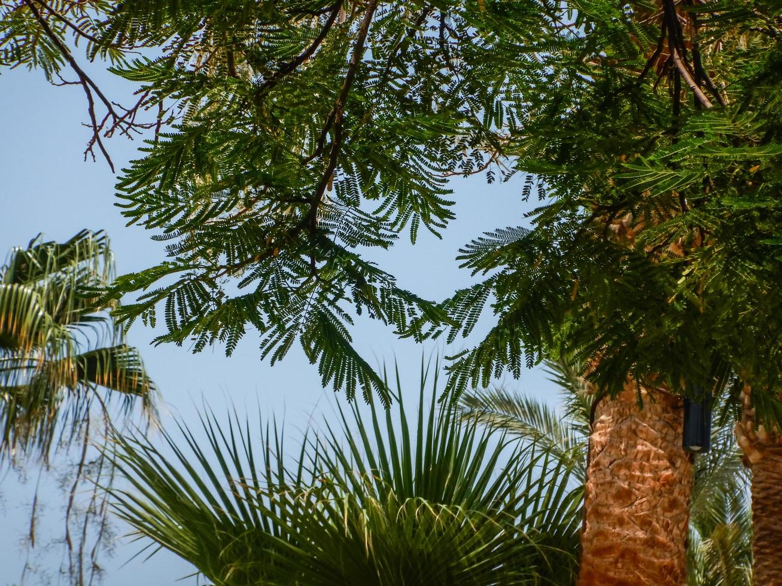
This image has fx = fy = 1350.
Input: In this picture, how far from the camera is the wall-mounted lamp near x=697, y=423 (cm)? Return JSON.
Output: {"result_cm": 473.4}
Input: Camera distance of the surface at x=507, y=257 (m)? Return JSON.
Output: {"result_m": 3.052}
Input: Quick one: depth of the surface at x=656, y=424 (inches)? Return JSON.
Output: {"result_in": 188.3}
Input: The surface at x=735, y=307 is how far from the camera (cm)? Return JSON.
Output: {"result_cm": 298.1}
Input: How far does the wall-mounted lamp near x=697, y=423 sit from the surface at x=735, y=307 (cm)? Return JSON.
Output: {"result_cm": 183.0}
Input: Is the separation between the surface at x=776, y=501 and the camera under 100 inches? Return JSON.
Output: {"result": false}
